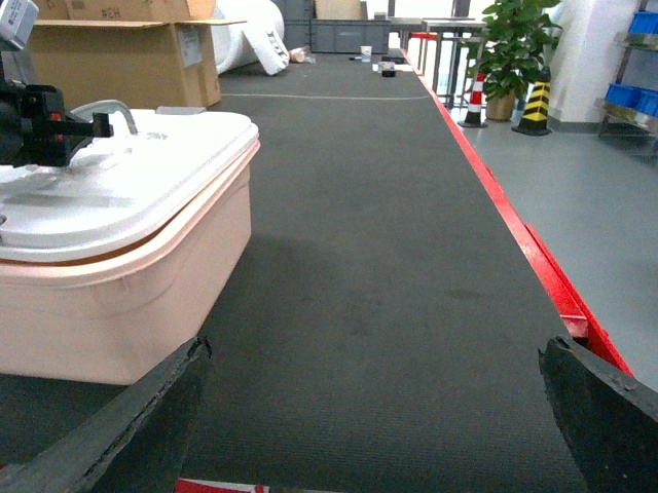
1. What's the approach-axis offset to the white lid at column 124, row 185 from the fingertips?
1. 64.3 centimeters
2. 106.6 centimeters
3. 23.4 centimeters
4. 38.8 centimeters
3
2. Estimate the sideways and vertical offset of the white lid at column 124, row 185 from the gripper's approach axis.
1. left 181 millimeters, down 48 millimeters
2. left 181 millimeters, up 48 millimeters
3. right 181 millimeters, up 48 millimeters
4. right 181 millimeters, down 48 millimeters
1
